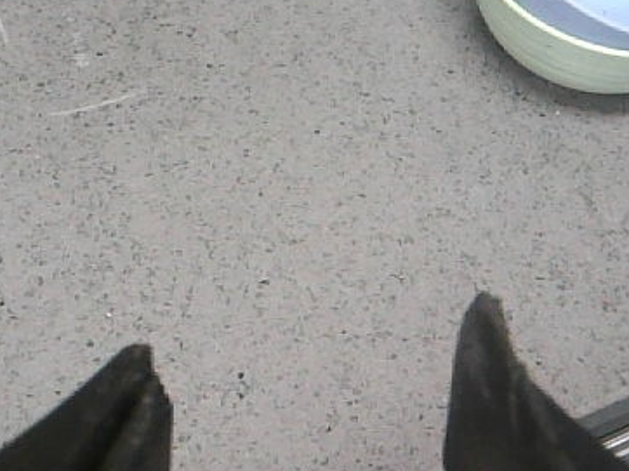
The image puts the surface at (258, 457) at a depth of 12.6 inches.
From where the picture was taken, the surface at (457, 228) is about 14.7 inches away.
Going straight from the surface at (320, 205) to the surface at (59, 148) covers 4.7 inches.
The surface at (518, 289) has a depth from the camera of 14.2 inches.
Relative to the camera, the surface at (320, 205) sits at a depth of 14.8 inches.
From the viewpoint of this photo, the surface at (569, 6) is 13.7 inches away.
The z-distance from the camera to the surface at (569, 388) is 13.3 inches.
